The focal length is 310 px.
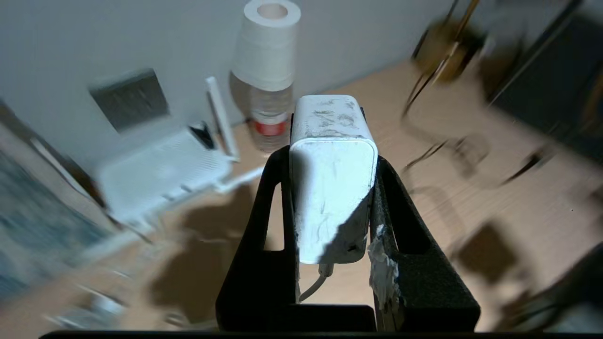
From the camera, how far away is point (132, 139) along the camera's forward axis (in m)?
0.52

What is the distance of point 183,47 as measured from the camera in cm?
45.6

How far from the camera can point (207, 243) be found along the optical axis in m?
0.52

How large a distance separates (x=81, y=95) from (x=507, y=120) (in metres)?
0.90

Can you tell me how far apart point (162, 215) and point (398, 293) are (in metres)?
0.54

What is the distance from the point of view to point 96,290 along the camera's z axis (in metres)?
0.46

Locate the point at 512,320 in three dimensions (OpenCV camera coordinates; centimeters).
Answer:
(35.9, 25.0, 52.0)

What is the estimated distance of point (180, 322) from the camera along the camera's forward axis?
45.4cm

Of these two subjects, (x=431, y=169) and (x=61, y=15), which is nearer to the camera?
(x=61, y=15)

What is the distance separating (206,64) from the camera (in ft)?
1.63

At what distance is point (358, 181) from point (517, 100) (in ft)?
2.45

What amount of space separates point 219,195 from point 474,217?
0.51 m

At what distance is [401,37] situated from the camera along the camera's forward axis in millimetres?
732

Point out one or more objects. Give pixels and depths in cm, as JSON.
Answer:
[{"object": "grey wall socket", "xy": [129, 99], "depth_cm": 46.6}, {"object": "adapter", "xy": [332, 188], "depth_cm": 10.9}, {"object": "white router", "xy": [160, 172], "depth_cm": 54.4}]

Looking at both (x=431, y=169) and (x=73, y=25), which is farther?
(x=431, y=169)

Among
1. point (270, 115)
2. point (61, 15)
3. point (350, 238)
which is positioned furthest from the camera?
point (270, 115)

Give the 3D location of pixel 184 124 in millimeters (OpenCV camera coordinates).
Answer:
(-215, -91, 564)

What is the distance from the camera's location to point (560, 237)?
2.053 feet
